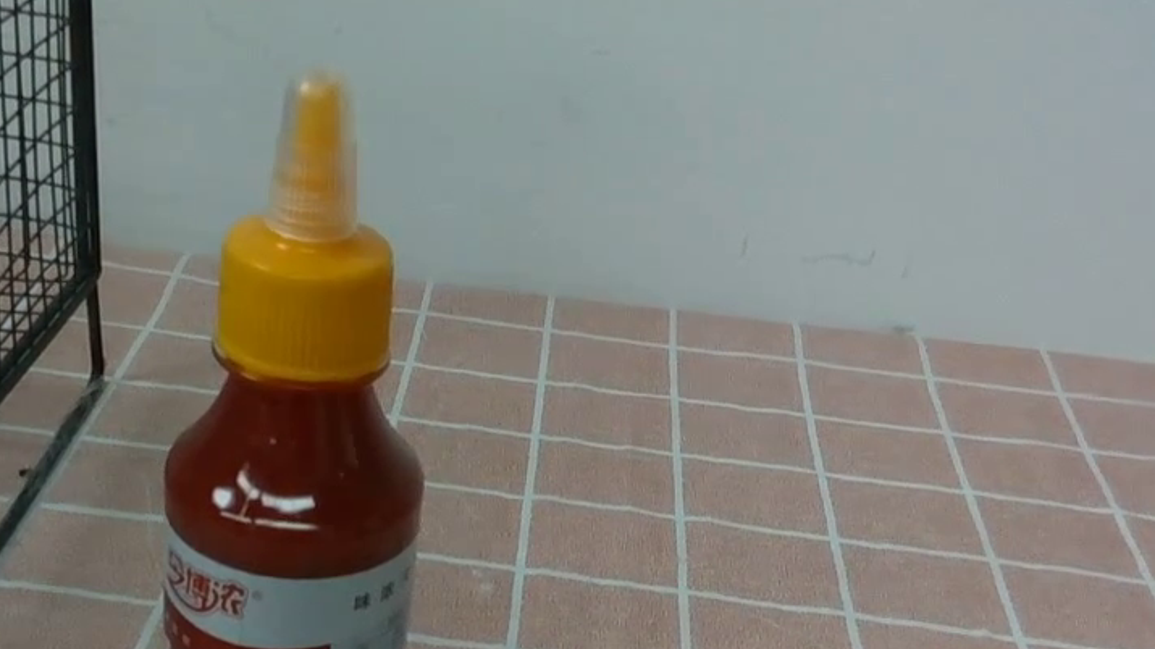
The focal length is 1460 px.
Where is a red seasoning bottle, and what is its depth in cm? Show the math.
Position in the image: (291, 578)
Edge pixels: (163, 486), (423, 488)
Span in the image = √((423 − 163)² + (488 − 486)²) = 260 px
Actual span ≈ 5.0 cm
Depth = focal length × actual span ÷ span in the image = 1460 × 5.0 ÷ 260 = 28.1 cm
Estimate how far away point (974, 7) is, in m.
0.53
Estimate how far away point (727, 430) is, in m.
0.53
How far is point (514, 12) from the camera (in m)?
0.54
